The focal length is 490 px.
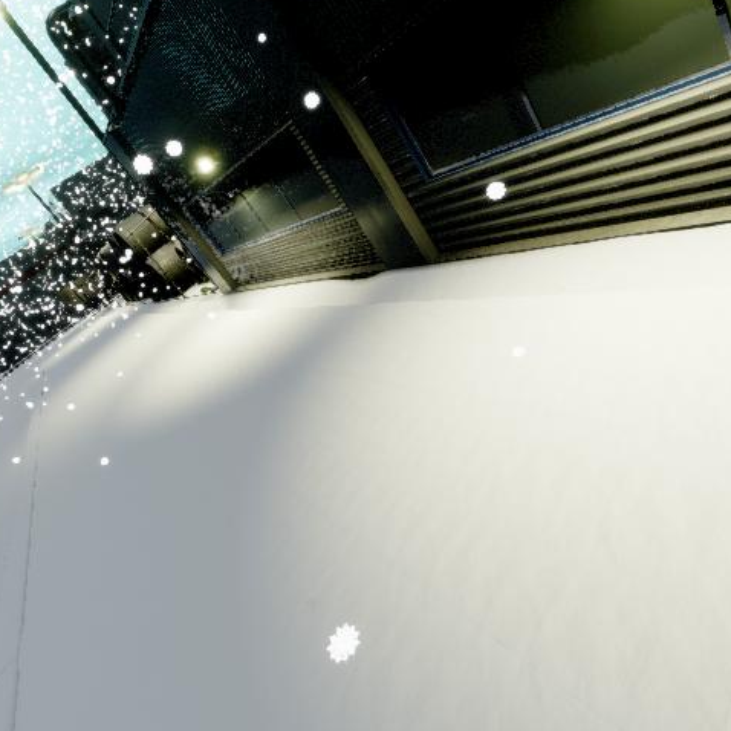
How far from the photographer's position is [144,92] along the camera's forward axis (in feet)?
29.2

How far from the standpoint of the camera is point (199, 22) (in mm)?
6363

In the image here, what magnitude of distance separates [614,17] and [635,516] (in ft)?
11.6

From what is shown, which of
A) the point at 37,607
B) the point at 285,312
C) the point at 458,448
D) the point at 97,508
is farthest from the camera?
the point at 285,312

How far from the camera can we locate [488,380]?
12.3 ft

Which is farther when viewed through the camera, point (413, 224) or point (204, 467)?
point (413, 224)

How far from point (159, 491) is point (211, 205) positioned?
7.68 metres

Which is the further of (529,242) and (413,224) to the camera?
(413,224)

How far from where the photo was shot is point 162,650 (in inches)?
134

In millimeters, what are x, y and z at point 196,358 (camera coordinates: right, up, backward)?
(-3278, 153, -9166)

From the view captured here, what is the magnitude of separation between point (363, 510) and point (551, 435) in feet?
4.22

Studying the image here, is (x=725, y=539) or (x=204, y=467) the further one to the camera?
(x=204, y=467)

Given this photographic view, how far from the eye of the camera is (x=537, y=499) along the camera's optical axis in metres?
2.74

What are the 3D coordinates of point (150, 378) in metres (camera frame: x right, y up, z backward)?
(-4.57, -0.25, -10.01)

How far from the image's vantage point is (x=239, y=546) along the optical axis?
12.6 feet

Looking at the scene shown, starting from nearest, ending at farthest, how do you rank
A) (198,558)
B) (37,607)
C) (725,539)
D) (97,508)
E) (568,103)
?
(725,539), (198,558), (568,103), (37,607), (97,508)

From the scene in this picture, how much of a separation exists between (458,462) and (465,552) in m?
0.65

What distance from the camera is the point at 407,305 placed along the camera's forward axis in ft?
18.4

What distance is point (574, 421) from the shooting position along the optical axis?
302cm

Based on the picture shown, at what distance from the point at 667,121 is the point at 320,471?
3815mm

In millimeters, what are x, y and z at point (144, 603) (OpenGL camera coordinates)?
(-1771, -1869, -3928)

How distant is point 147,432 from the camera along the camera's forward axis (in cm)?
732

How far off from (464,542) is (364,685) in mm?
836
